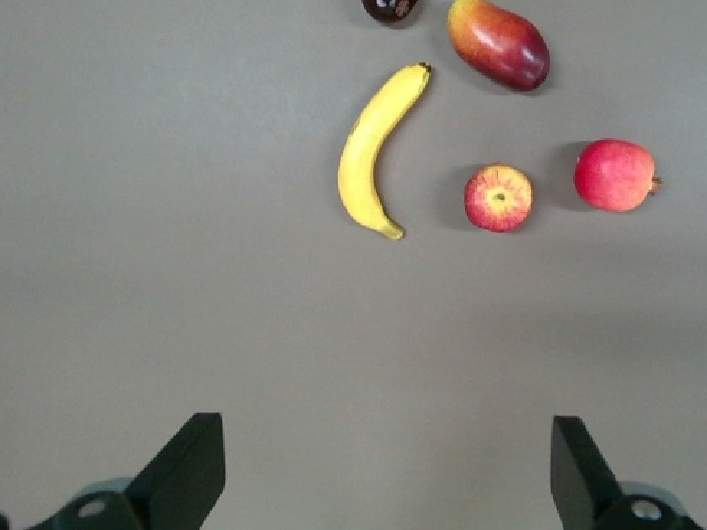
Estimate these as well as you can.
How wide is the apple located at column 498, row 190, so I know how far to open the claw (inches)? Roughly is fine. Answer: Around 3 inches, I'd say.
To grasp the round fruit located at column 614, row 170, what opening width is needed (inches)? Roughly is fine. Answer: 3 inches, roughly.
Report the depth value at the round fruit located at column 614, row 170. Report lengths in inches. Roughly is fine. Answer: Maybe 22 inches.
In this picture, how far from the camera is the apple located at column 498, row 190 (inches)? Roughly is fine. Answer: About 22 inches.
